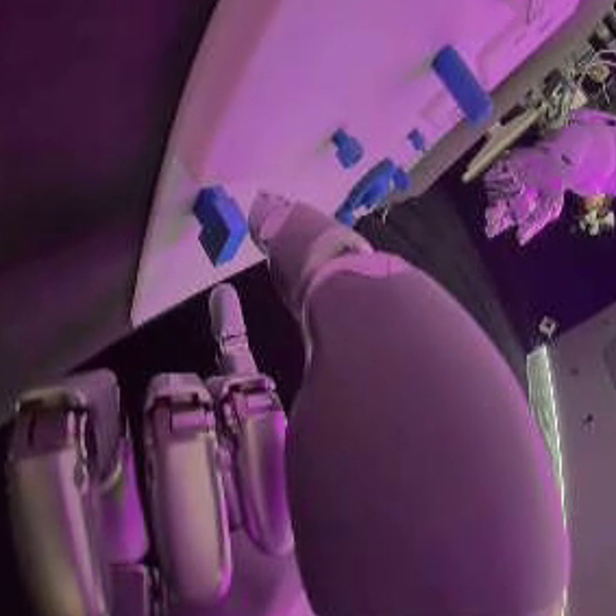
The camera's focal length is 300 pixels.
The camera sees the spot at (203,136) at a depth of 88 millimetres.
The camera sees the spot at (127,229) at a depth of 116 millimetres.
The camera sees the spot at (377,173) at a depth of 276 millimetres.
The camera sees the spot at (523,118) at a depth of 1146 millimetres.
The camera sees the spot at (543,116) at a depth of 1078 millimetres.
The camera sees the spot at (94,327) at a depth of 146 millimetres.
